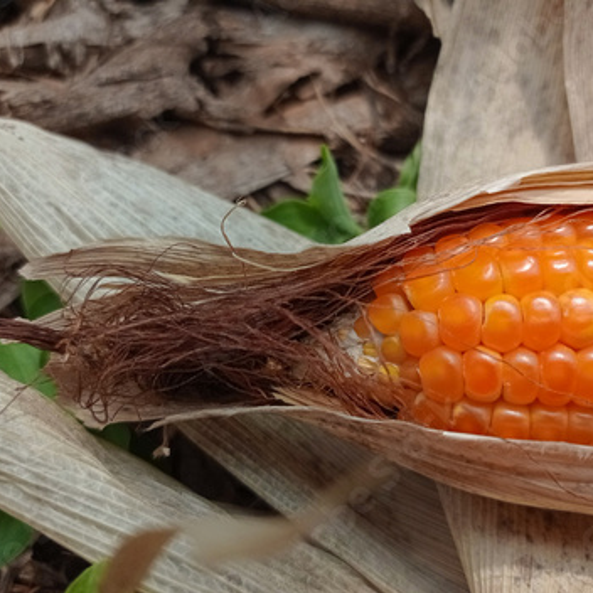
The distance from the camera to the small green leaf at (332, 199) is 21 cm.
